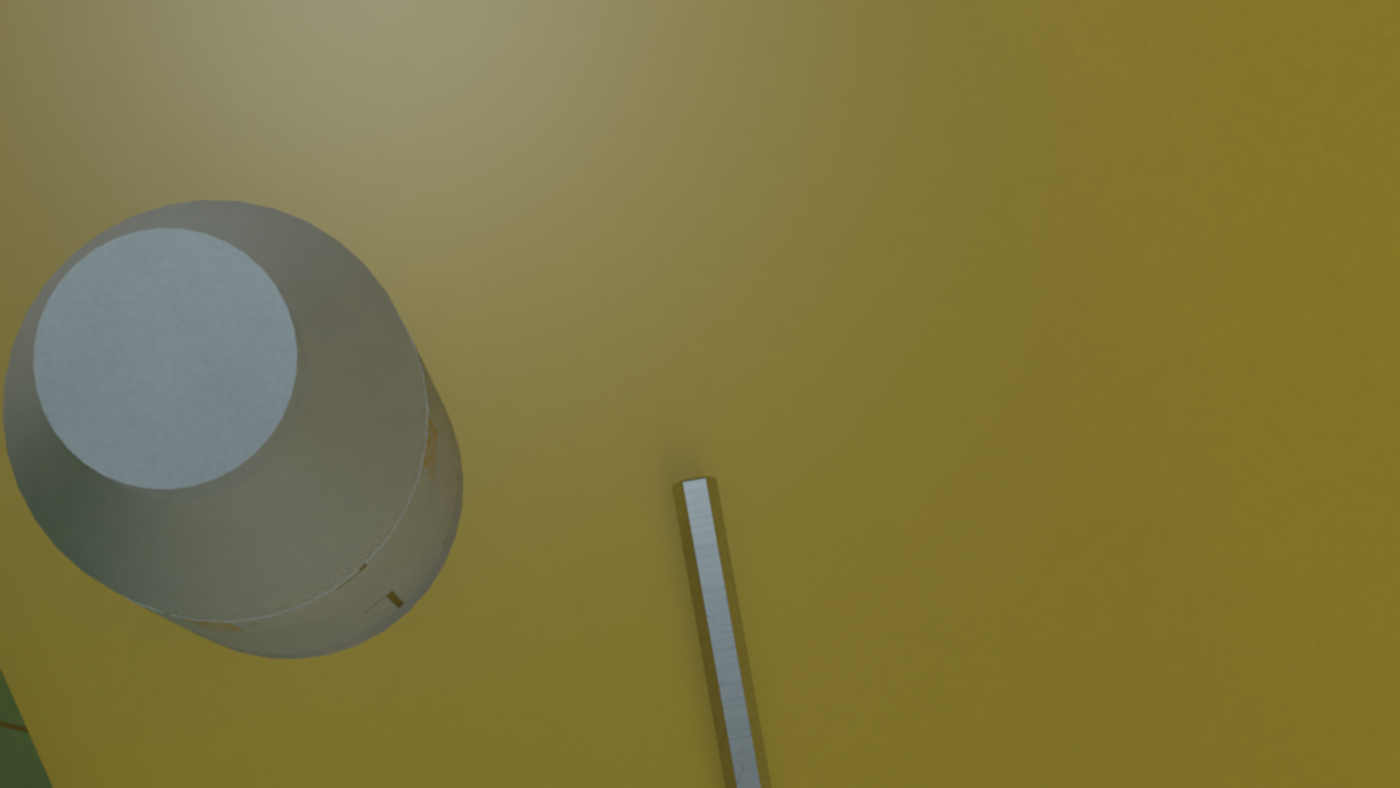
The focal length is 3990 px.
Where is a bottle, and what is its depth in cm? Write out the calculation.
Position in the image: (234, 430)
Edges: (46, 533), (413, 342)
Size in pixels = sqrt((413 - 46)**2 + (533 - 342)**2) = 414 px
Physical size ~ 5.1 cm
Depth = focal length * physical size / size in pixels = 3990 * 5.1 / 414 = 49.2 cm
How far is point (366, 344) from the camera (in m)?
0.489
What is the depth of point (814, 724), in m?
0.599
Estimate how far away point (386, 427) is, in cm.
49.1
